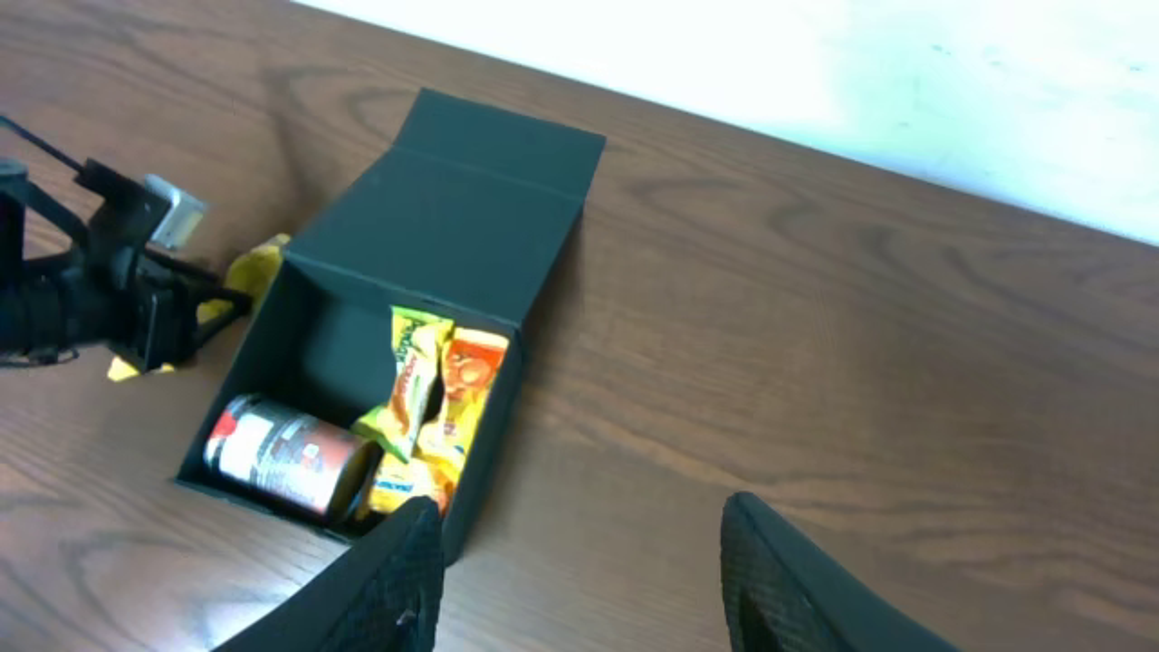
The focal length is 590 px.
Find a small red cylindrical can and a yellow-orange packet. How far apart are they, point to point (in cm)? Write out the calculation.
Small red cylindrical can: pixel (276, 450), depth ≈ 42.1 cm
Yellow-orange packet: pixel (388, 424), depth ≈ 45.9 cm
Difference across the image ≈ 7.1 cm
Depth difference = 45.9 - 42.1 = 3.8 cm
Distance = √(difference across the image² + depth difference²) = √(7.1² + 3.8²) = 8.1 cm
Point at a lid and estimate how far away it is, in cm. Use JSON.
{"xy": [448, 225], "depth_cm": 51.1}
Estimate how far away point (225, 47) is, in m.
0.628
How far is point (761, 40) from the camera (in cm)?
51.4
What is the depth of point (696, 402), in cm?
50.6
